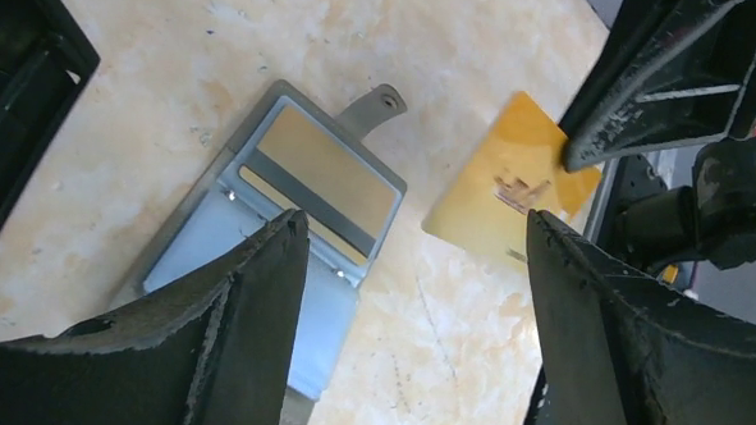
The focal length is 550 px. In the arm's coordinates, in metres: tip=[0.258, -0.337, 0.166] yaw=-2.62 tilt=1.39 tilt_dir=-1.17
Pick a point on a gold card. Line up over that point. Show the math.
Gold card: at (513, 181)
Spot straight below the gripper: (228, 316)
Error right in the picture ≈ 0.043 m
Error up in the picture ≈ 0.026 m
Picture right, in the arm's axes = (cos(yaw), sin(yaw)) = (cos(-2.62), sin(-2.62)) = (-0.867, -0.498)
Picture up, in the arm's axes = (-sin(yaw), cos(yaw)) = (0.498, -0.867)
Move = error right × picture right + error up × picture up = 0.043 × (-0.867, -0.498) + 0.026 × (0.498, -0.867) = (-0.024, -0.044) m
Target = tip + move = (0.258, -0.337) + (-0.024, -0.044) = (0.234, -0.381) m
Length of the move = √((-0.024)² + (-0.044)²) = 0.050 m
Lined up already (within 0.02 m)? 0.050 ≥ 0.02, so no
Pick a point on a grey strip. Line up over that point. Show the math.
Grey strip: at (269, 170)
Spot straight below the gripper: (228, 316)
Error right in the picture ≈ 0.005 m
Error up in the picture ≈ 0.072 m
Picture right, in the arm's axes = (cos(yaw), sin(yaw)) = (cos(-2.62), sin(-2.62)) = (-0.867, -0.498)
Picture up, in the arm's axes = (-sin(yaw), cos(yaw)) = (0.498, -0.867)
Move = error right × picture right + error up × picture up = 0.005 × (-0.867, -0.498) + 0.072 × (0.498, -0.867) = (0.032, -0.065) m
Target = tip + move = (0.258, -0.337) + (0.032, -0.065) = (0.290, -0.402) m
Length of the move = √(0.032² + (-0.065)²) = 0.072 m
Lined up already (within 0.02 m)? 0.072 ≥ 0.02, so no
